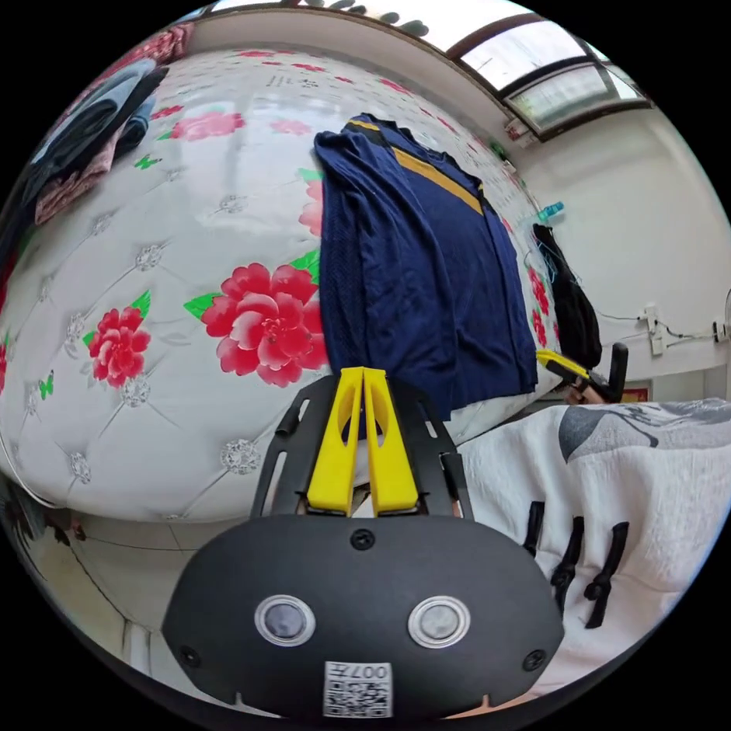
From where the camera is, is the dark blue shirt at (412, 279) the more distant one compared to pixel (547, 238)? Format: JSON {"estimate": false}
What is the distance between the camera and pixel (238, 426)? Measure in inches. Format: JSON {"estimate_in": 7}
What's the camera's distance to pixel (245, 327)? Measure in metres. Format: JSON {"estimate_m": 0.20}
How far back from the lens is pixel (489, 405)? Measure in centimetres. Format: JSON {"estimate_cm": 38}
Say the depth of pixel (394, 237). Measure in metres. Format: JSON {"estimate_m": 0.30}
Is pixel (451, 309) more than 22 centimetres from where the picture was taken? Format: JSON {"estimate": true}
